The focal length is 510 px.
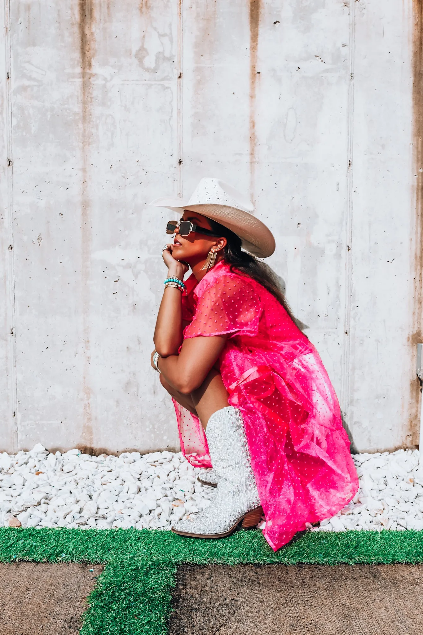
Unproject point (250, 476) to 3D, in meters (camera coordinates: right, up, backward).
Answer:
(0.17, -0.70, -2.25)

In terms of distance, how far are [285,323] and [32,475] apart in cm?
171

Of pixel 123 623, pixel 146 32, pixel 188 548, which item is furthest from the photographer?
pixel 146 32

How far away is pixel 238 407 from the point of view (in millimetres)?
2234

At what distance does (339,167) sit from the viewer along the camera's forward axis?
3102 millimetres

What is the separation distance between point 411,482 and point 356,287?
3.88 ft

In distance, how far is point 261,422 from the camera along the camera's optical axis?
7.27ft

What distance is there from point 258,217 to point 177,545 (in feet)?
6.31

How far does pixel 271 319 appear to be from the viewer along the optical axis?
2352 millimetres

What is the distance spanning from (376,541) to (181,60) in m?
2.77

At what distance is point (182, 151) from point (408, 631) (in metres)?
2.60

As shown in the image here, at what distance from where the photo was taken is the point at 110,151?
3064 millimetres

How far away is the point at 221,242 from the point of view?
238 cm

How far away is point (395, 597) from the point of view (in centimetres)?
183

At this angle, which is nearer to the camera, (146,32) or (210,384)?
(210,384)

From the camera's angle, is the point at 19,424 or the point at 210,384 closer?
the point at 210,384

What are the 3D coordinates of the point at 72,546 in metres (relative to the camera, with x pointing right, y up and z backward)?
(-0.58, -0.95, -2.11)

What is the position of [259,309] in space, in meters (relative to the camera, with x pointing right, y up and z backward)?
(0.21, 0.04, -2.27)

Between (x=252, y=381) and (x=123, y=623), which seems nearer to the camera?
(x=123, y=623)

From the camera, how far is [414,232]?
3168 millimetres

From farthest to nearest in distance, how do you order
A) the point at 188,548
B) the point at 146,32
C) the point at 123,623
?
the point at 146,32, the point at 188,548, the point at 123,623

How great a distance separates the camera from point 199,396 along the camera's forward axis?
2.26 m

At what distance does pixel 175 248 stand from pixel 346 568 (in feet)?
5.10
